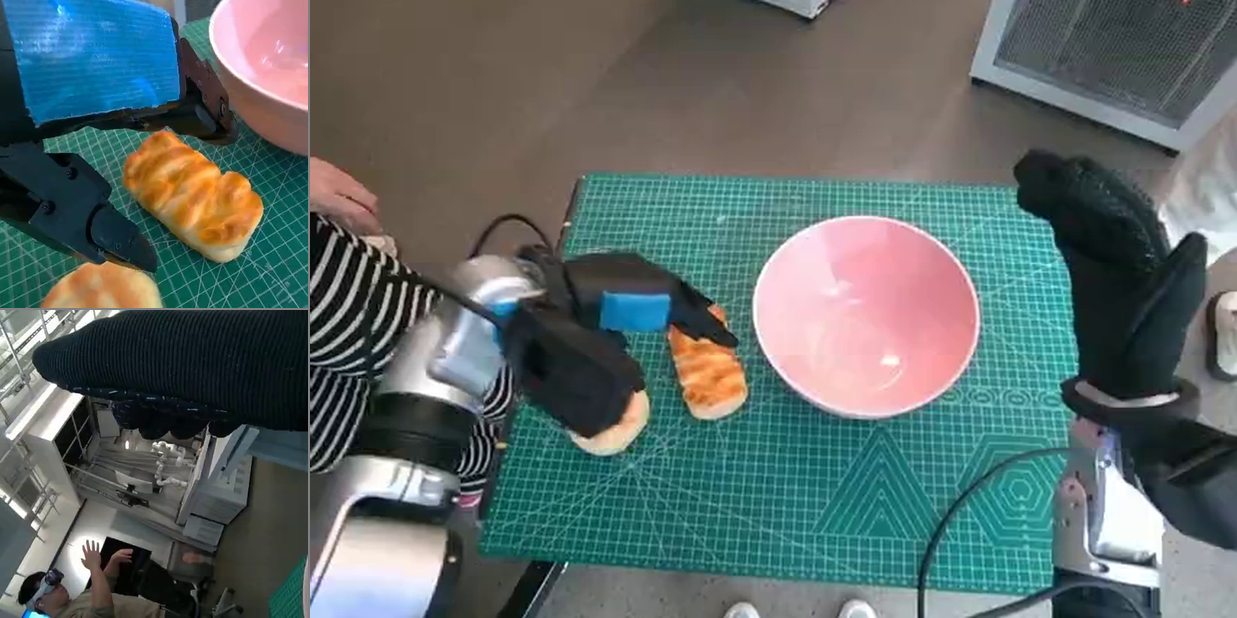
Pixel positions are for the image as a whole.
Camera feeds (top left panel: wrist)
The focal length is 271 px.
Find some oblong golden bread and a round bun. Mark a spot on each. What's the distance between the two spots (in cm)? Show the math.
Oblong golden bread: at (193, 193), depth ≈ 18.5 cm
Round bun: at (103, 289), depth ≈ 15.1 cm
Gap in the image plane ≈ 7.1 cm
Depth gap = 18.5 - 15.1 = 3.4 cm
Straight-line distance = √(gap in the image plane² + depth gap²) = √(7.1² + 3.4²) = 7.9 cm
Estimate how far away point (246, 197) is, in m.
0.182
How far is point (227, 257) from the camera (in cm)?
18.1
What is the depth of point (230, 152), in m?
0.253
